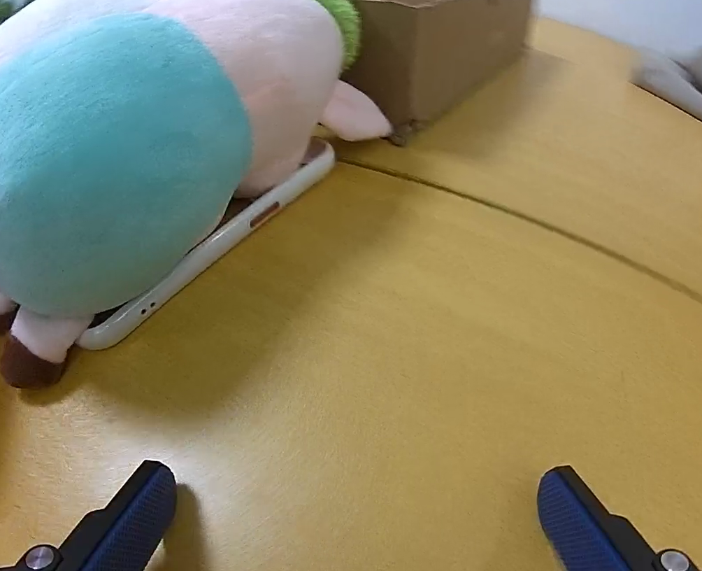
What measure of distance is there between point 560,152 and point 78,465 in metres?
0.30

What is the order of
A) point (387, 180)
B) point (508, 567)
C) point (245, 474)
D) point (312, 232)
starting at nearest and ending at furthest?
1. point (508, 567)
2. point (245, 474)
3. point (312, 232)
4. point (387, 180)

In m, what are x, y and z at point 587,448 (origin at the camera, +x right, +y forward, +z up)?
(0.076, 0.115, -0.049)

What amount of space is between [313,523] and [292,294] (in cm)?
8.3

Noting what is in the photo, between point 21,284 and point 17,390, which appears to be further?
point 17,390

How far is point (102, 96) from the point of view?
94 millimetres

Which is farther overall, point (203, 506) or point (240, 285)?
point (240, 285)

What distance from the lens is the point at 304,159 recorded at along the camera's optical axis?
0.20 metres

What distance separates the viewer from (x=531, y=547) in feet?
0.31

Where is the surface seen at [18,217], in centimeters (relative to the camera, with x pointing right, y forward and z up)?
(-8.6, 8.7, 2.1)

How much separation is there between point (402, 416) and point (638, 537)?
0.08 meters

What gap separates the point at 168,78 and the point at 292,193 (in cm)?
9.2

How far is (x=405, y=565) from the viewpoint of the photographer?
9.4 centimetres

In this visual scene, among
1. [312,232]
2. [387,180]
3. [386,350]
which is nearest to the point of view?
[386,350]

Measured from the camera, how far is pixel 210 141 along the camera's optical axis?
0.400 ft

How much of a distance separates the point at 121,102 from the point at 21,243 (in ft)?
0.15

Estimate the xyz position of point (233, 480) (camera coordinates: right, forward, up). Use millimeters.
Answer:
(-34, 111, -55)

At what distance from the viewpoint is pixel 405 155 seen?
9.01 inches

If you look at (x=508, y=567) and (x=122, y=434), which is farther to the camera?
(x=122, y=434)

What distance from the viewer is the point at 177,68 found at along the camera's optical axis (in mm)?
108

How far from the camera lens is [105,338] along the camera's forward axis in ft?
0.45

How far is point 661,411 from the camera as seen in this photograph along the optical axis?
0.400 ft

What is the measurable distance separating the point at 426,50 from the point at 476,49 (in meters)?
0.09
